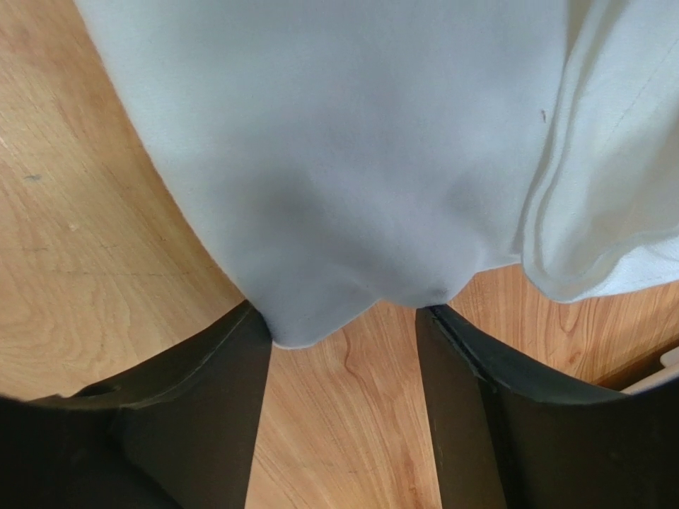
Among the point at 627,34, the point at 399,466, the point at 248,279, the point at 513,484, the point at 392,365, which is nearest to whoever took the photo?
the point at 513,484

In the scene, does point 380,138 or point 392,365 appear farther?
point 392,365

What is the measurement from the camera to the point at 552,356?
25.0cm

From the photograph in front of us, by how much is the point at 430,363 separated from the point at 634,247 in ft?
0.181

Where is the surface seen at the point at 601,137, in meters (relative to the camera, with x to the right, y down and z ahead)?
(0.062, -0.027, 0.106)

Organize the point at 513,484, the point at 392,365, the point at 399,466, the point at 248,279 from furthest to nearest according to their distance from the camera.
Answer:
the point at 399,466
the point at 392,365
the point at 248,279
the point at 513,484

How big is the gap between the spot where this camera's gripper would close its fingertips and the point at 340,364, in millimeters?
47

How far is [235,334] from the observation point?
108mm

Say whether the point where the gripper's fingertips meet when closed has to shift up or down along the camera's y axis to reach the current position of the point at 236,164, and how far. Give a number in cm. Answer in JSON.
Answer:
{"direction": "up", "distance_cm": 3.8}

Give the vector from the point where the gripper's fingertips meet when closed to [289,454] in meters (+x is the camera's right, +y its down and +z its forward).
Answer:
(-0.024, 0.077, 0.064)

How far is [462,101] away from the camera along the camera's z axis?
10.6 centimetres

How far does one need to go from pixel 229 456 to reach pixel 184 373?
2.4 centimetres

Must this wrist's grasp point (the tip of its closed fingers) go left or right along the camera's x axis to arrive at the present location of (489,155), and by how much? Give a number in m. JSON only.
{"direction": "right", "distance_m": 0.037}

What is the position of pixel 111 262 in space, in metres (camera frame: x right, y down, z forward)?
(-0.062, 0.002, 0.125)

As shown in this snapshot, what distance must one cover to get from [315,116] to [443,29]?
0.109 ft

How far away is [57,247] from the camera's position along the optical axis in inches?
4.61

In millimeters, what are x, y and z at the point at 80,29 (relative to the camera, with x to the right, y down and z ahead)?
(-53, -46, 92)

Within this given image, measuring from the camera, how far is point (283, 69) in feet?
0.318

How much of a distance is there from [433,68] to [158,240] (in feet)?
0.275

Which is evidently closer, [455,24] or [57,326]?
[455,24]

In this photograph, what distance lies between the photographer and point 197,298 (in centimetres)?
14.2

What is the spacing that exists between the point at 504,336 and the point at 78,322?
17.9 centimetres

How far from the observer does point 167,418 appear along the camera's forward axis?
6.4 centimetres

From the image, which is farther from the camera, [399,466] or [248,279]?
[399,466]

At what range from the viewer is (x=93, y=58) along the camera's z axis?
0.315 feet

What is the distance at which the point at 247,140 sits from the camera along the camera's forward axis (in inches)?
4.13
